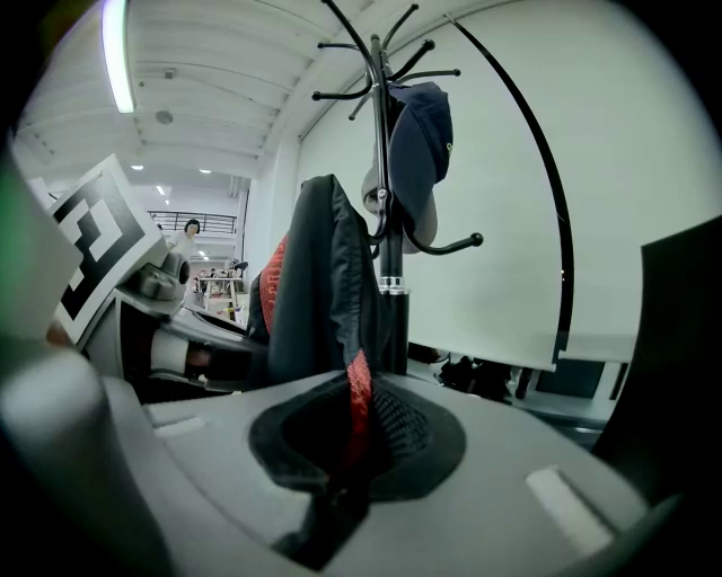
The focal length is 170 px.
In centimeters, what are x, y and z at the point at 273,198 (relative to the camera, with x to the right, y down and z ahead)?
(-83.7, -82.7, 139.0)

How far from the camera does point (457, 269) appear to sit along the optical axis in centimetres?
50.9

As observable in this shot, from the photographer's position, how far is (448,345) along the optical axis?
20.80 inches

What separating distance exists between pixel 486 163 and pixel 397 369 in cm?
64.6

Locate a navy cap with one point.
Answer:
(422,130)

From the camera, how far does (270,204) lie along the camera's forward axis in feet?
4.692

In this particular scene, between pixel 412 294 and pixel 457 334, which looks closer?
pixel 457 334

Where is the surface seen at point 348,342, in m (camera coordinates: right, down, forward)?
(-0.009, 0.034, 0.103)

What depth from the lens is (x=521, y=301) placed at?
370 mm

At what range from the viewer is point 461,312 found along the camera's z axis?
0.499m

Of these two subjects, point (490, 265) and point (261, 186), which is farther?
point (261, 186)

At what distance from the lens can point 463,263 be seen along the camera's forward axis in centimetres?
49.5

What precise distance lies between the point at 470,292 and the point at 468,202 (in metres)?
0.292

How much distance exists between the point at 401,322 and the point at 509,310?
41.0 cm

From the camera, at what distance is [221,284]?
2.294m

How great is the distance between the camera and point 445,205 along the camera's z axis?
52.5cm

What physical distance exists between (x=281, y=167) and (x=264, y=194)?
1.713 ft
